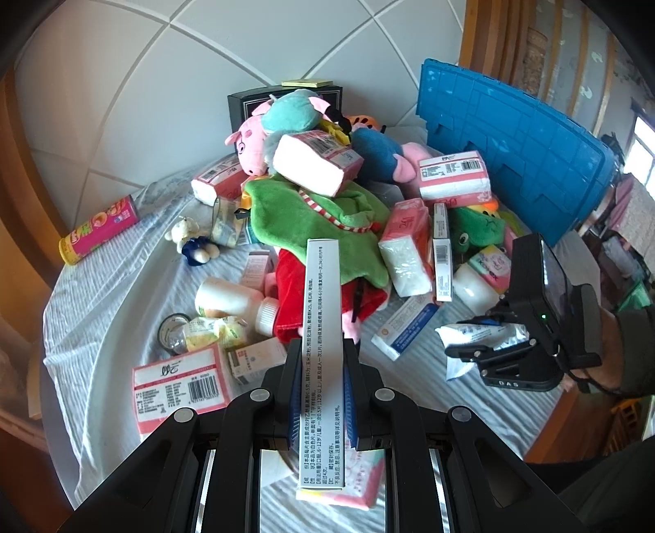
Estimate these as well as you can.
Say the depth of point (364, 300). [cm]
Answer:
26.0 cm
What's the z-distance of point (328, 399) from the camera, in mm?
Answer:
93 mm
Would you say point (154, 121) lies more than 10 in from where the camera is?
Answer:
Yes
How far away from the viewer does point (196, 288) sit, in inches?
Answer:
13.5 in
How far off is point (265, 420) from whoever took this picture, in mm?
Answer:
68 mm
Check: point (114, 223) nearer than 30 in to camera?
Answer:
Yes
